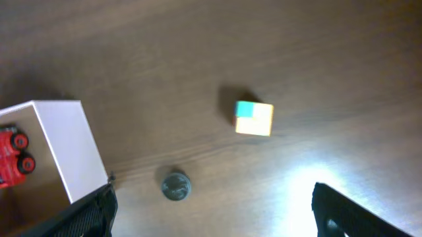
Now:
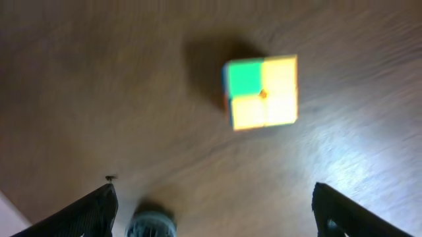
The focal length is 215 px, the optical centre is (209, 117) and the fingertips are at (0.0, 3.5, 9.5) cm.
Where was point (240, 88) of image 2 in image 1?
[242, 113]
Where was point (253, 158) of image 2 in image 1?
[244, 156]
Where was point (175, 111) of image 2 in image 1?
[206, 119]
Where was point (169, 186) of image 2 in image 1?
[191, 162]
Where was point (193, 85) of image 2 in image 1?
[219, 109]
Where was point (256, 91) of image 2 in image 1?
[250, 116]
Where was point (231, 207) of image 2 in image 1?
[225, 183]
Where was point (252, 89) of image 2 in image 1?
[248, 115]
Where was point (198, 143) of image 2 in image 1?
[214, 139]
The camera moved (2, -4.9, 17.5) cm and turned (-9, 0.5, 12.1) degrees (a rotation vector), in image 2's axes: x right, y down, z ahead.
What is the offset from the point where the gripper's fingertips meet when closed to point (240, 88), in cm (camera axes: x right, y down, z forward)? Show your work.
Same point in image 1: (242, 113)
Lens distortion: small
With the camera's turn undone = (242, 113) rotated by (9, -0.5, -12.1) degrees = (235, 72)
Parallax in y = 72 − 88 = -16 px
Pixels from centre = 72 − 117 = -45 px
Depth = (focal length × move down − pixels from centre × move ahead) ÷ parallax = (215 × (-4.9) − (-45) × 17.5) ÷ (-16) = (-1053.5 − (-787.5)) ÷ (-16) = -266 ÷ (-16) = 16.6 cm
Right of the camera = (x − centre x) × depth ÷ focal length = (240 − 209) × 16.6 ÷ 215 = 2.4 cm
Down from the camera = (y − centre y) × depth ÷ focal length = (88 − 117) × 16.6 ÷ 215 = -2.2 cm
From the fingertips = (right, down, depth) − fingertips = (2.4, -2.2, 16.6) − (0.0, 3.5, 9.5) = (2.4, -5.7, 7.1) cm
If I closed now, would that point be between the fingertips? no
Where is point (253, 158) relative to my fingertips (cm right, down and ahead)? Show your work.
Same point in image 1: (244, 156)
Lens distortion: small
With the camera's turn undone = (244, 156) rotated by (9, -0.5, -12.1) degrees = (245, 114)
Parallax in y = 114 − 158 = -44 px
Pixels from centre = 114 − 117 = -3 px
Depth = (focal length × move down − pixels from centre × move ahead) ÷ parallax = (215 × (-4.9) − (-3) × 17.5) ÷ (-44) = (-1053.5 − (-52.5)) ÷ (-44) = -1001 ÷ (-44) = 22.8 cm
Right of the camera = (x − centre x) × depth ÷ focal length = (253 − 209) × 22.8 ÷ 215 = 4.7 cm
Down from the camera = (y − centre y) × depth ÷ focal length = (158 − 117) × 22.8 ÷ 215 = 4.3 cm
From the fingertips = (right, down, depth) − fingertips = (4.7, 4.3, 22.8) − (0.0, 3.5, 9.5) = (4.7, 0.8, 13.3) cm
If I closed now, would that point be between the fingertips? no
